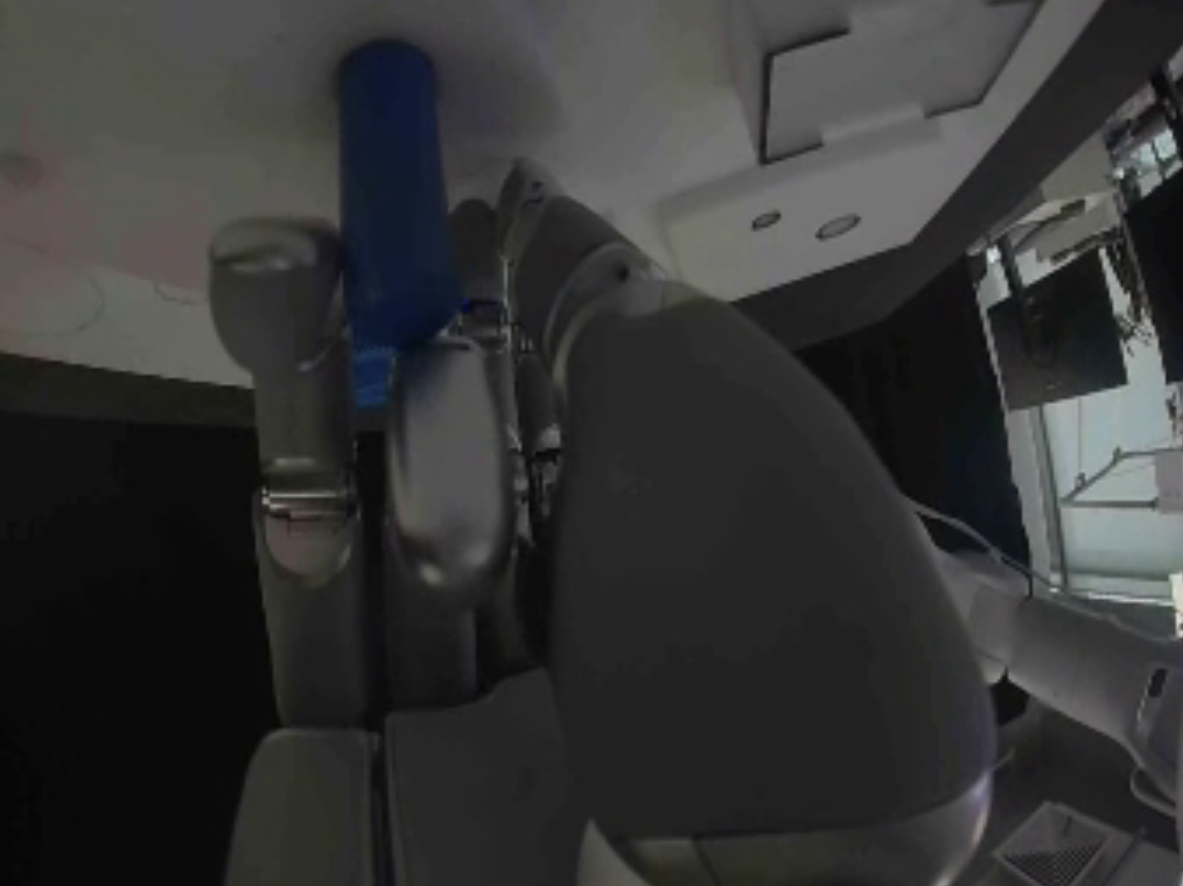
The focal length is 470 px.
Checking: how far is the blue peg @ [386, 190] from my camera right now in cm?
5.9 centimeters
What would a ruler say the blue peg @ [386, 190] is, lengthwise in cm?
4.0 centimeters
